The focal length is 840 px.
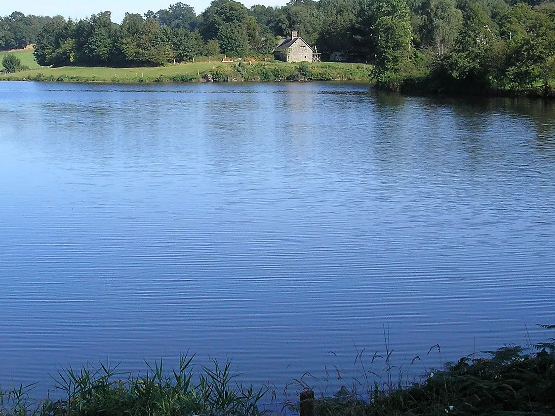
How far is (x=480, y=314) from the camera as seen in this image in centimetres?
988

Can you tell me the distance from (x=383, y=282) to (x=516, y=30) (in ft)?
159

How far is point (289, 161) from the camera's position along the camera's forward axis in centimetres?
2427

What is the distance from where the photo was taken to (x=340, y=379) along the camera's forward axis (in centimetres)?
753

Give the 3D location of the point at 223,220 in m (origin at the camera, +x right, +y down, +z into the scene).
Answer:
(-0.99, 0.23, 15.44)

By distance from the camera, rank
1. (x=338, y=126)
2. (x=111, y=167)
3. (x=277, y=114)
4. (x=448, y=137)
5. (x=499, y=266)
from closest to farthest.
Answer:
(x=499, y=266) < (x=111, y=167) < (x=448, y=137) < (x=338, y=126) < (x=277, y=114)

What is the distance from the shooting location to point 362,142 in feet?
96.2

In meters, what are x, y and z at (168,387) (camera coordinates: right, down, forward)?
(-0.82, 1.35, 6.30)

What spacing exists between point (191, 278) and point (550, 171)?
13.0 meters

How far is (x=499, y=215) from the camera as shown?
15.9 metres

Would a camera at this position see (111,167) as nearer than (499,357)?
No

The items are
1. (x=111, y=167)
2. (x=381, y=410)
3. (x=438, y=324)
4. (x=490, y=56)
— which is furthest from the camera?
(x=490, y=56)

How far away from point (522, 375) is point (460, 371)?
593mm

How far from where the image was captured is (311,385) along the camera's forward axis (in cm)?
743

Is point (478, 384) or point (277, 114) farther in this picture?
point (277, 114)

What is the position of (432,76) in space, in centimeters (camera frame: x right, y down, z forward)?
(1129, -966, 6195)

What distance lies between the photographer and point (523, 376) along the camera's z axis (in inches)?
254

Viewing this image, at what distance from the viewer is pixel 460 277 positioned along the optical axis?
11571 mm

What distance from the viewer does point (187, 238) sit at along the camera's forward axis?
13.9m

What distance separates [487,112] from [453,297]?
32784 mm

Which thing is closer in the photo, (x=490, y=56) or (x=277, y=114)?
(x=277, y=114)

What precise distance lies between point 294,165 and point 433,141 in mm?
7911

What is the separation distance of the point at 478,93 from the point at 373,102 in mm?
9311
